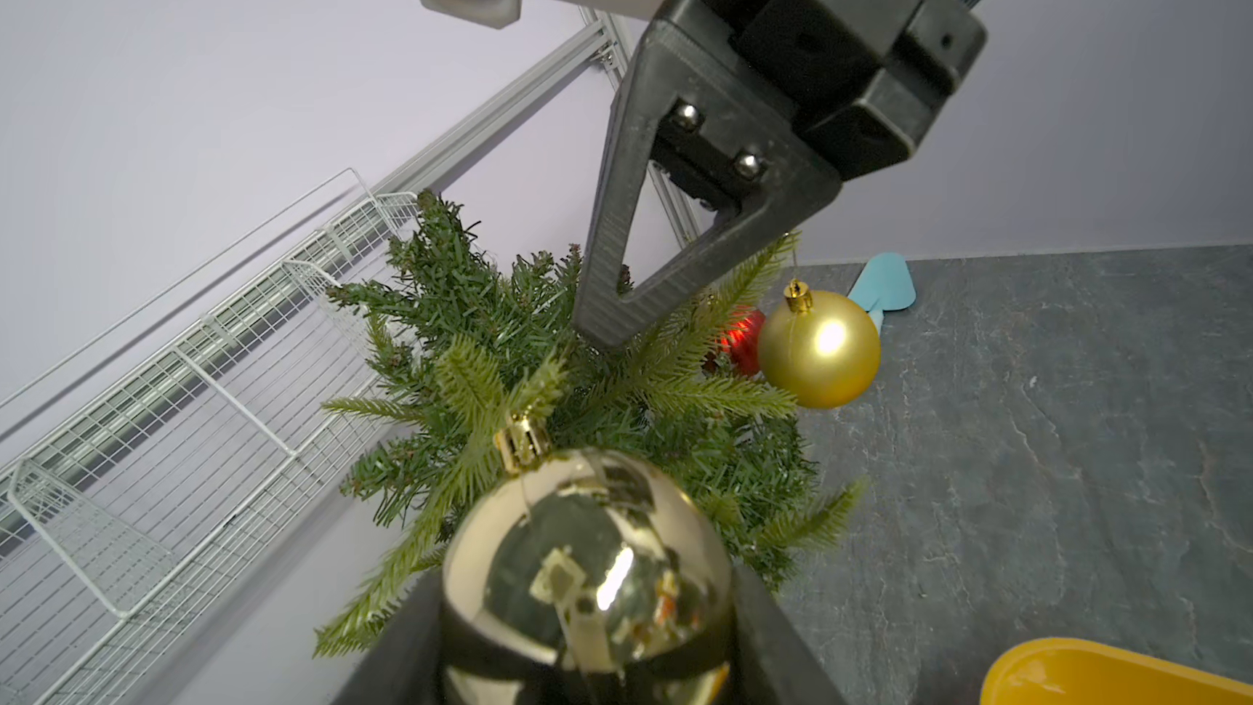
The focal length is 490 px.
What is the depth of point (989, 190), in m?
0.55
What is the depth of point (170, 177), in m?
0.42
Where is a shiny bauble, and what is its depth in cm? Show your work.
Location: (819, 339)
Opposite edges: (792, 393), (851, 300)
Span in the image = sqrt((851 - 792)^2 + (393 - 300)^2) = 110 px
Physical span ≈ 5.2 cm
Depth = focal length * physical span / span in the image = 490 * 5.2 / 110 = 23.2 cm
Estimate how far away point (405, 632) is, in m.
0.07
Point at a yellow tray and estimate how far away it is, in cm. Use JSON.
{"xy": [1076, 699], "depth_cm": 27.8}
